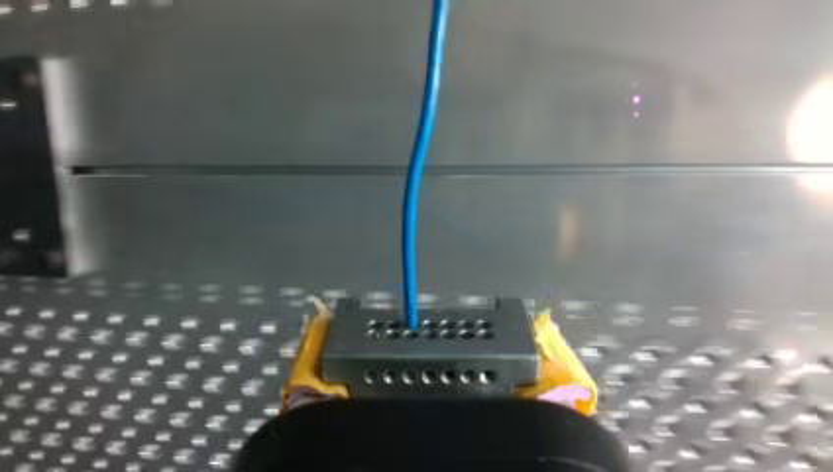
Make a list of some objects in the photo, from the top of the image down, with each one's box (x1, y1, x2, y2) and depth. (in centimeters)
- black plastic panel: [0, 57, 67, 275]; 27.8 cm
- black plastic panel: [322, 299, 540, 399]; 10.8 cm

